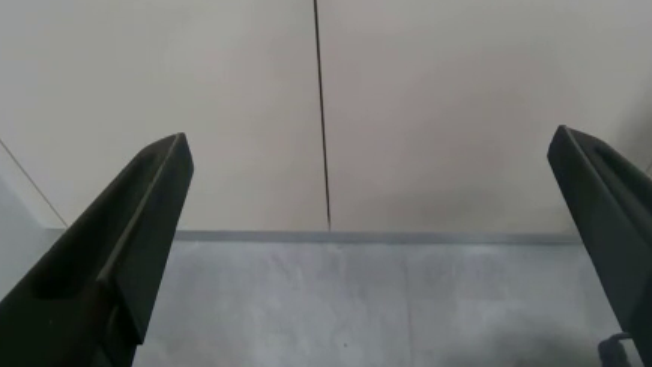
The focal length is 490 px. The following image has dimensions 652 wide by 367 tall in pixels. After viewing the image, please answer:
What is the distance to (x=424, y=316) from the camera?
70.5cm

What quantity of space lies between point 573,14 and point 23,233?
70.9 cm

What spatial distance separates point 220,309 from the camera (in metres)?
0.725

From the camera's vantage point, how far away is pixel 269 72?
446 mm

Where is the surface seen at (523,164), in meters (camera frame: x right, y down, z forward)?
(0.214, -0.021, 0.525)

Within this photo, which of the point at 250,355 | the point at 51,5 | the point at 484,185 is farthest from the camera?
the point at 250,355

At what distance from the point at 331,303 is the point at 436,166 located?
294mm

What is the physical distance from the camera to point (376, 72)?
1.446 feet

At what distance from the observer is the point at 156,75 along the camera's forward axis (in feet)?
1.491

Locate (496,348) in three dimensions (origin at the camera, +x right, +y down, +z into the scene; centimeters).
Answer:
(23.8, 22.8, 68.2)

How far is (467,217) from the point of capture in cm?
59.8

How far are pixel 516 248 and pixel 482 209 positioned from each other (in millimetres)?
228

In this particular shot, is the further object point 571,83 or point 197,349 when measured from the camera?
point 197,349

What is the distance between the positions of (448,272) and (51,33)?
1.943 ft

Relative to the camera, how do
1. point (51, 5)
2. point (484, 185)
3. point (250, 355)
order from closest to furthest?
point (51, 5) → point (484, 185) → point (250, 355)

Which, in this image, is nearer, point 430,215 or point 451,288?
point 430,215

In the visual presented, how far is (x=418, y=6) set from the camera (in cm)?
39.0

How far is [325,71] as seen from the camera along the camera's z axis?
44.2 centimetres

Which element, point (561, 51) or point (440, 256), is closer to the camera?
point (561, 51)

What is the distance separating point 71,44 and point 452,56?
0.337 m

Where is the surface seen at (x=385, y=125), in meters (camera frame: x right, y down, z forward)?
(0.060, -0.058, 0.489)

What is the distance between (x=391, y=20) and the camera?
0.399 m

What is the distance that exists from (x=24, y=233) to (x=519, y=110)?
65.1 centimetres
